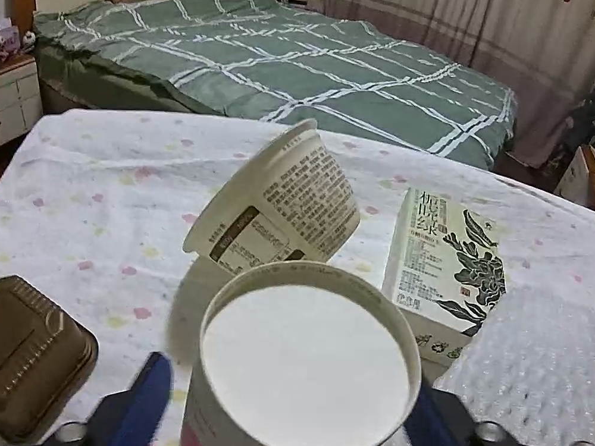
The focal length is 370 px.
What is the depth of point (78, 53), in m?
1.075
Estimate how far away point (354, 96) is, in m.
0.903
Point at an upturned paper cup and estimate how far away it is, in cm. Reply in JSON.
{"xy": [283, 411], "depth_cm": 7.1}
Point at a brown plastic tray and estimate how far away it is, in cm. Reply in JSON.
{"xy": [18, 356], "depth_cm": 12.0}
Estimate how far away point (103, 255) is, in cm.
19.6
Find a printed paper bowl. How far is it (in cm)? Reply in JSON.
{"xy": [275, 211], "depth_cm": 14.5}
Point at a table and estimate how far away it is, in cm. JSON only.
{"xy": [89, 209], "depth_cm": 21.8}
